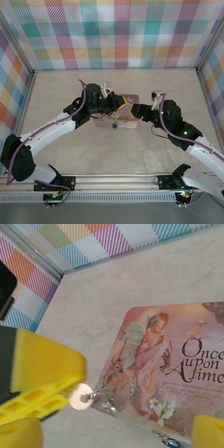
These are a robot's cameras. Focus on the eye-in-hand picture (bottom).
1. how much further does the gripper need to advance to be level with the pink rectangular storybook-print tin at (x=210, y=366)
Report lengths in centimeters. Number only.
17.4
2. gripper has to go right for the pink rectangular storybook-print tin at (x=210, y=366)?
Yes.
